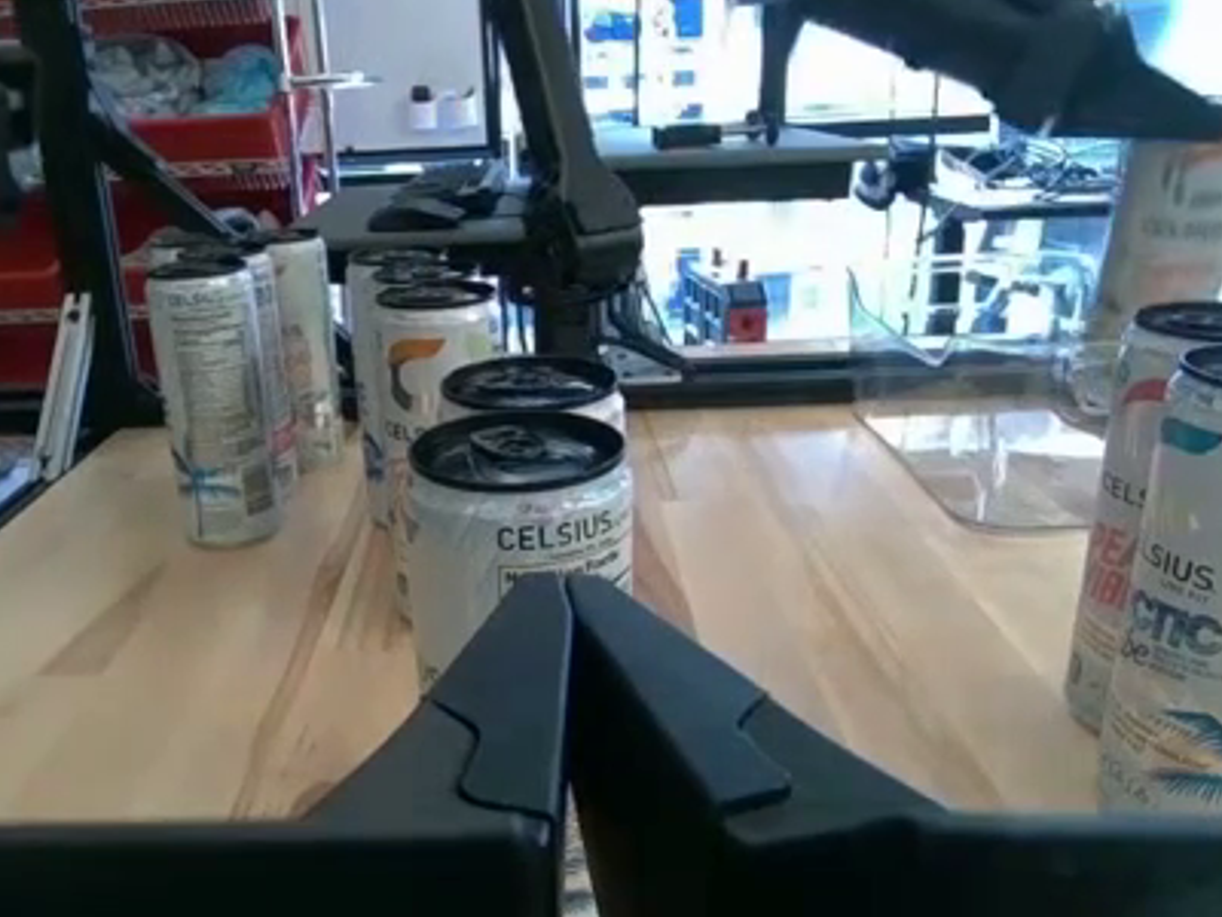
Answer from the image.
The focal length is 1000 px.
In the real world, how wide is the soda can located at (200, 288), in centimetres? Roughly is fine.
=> 5 centimetres
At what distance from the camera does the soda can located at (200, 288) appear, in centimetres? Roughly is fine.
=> 51 centimetres
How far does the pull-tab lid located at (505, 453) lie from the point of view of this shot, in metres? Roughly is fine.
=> 0.21 metres
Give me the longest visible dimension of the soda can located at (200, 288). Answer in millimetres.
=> 164 millimetres
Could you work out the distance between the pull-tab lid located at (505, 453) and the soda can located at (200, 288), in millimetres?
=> 353 millimetres
